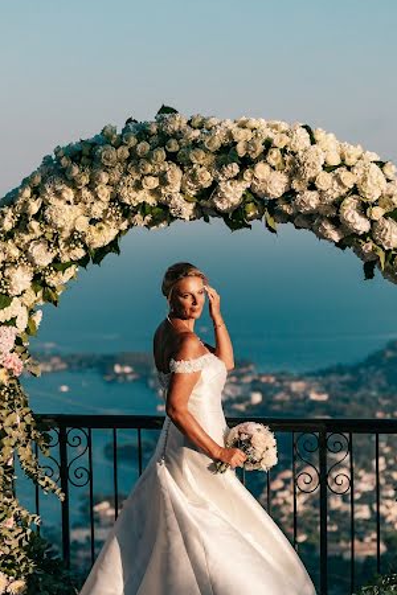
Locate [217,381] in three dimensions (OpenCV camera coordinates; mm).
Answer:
(98, 428, 5563)

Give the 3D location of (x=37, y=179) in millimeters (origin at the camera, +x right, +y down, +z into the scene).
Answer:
(-871, -641, 5952)

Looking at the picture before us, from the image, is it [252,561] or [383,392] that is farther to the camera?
[383,392]

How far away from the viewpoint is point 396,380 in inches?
1335

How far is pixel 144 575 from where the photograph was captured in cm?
549

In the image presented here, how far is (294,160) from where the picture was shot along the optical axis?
558cm

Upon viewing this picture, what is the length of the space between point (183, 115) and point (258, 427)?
1.71 metres

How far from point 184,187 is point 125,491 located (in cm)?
2654

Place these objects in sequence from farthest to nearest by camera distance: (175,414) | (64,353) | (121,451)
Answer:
(64,353)
(121,451)
(175,414)

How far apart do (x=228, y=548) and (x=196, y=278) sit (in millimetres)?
1360

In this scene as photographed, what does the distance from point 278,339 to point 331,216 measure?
48891 millimetres

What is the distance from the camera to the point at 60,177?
5921 millimetres

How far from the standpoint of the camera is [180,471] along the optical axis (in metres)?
5.57

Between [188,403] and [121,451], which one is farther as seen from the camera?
[121,451]

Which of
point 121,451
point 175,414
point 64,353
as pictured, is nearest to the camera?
point 175,414

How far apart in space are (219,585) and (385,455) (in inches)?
923

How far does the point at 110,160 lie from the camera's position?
5.77m

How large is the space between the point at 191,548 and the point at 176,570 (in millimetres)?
140

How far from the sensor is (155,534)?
5.53m

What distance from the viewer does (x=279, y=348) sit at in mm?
52384

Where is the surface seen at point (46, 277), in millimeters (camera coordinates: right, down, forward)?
(-841, -114, 6074)

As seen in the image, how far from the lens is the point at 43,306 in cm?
630
